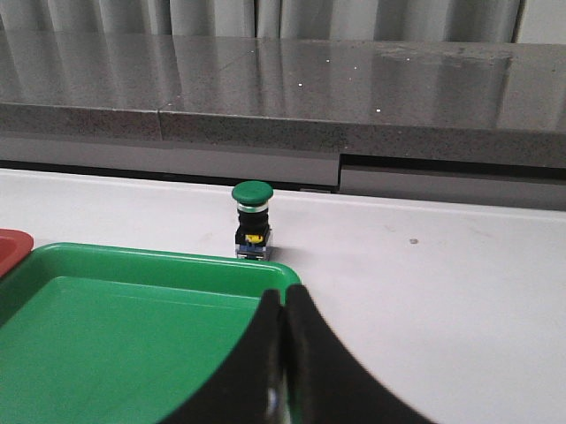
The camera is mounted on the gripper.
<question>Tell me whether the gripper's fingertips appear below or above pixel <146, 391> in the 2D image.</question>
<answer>above</answer>
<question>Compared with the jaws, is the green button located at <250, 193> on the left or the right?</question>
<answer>left</answer>
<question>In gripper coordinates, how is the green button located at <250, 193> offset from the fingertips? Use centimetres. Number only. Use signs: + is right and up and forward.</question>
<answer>-3.2, -6.0, 27.1</answer>
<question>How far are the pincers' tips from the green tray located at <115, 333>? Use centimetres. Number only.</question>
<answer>27.4</answer>
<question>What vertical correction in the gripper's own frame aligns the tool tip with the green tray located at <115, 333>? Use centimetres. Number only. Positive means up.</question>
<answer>-14.8</answer>
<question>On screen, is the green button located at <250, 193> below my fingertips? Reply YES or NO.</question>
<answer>NO</answer>
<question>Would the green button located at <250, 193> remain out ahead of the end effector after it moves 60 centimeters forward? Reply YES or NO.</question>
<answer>NO</answer>
